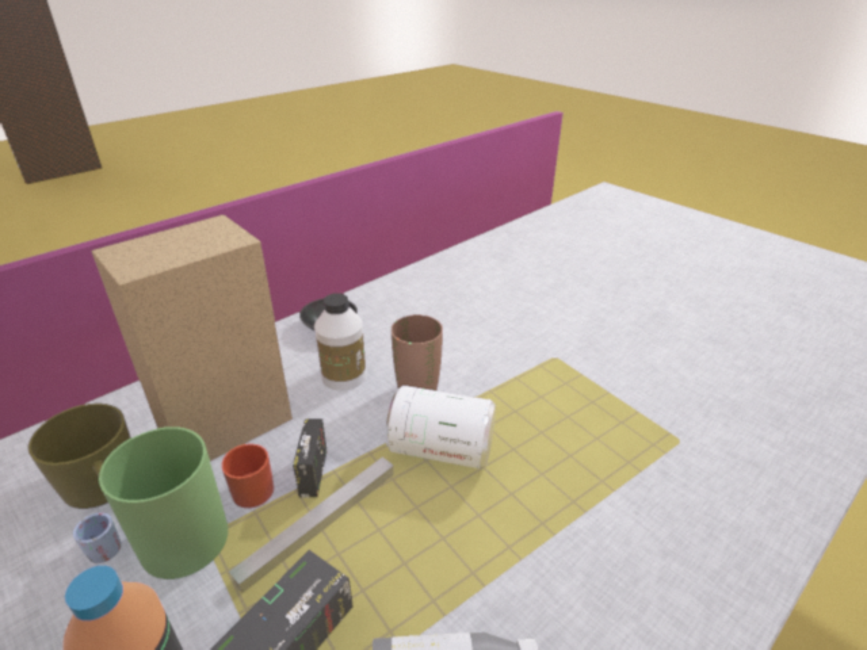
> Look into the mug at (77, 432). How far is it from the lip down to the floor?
7 cm
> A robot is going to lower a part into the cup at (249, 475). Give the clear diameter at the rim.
4 cm
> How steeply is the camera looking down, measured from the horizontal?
34°
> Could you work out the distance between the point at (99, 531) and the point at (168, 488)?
7 cm
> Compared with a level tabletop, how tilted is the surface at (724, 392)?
0°
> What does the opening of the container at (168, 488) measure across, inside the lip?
8 cm
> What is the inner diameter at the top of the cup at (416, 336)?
6 cm
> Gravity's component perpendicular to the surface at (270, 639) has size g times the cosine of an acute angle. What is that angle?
0°
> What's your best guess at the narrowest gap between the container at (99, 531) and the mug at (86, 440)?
1 cm
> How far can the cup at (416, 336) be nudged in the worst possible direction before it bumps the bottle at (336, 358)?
4 cm
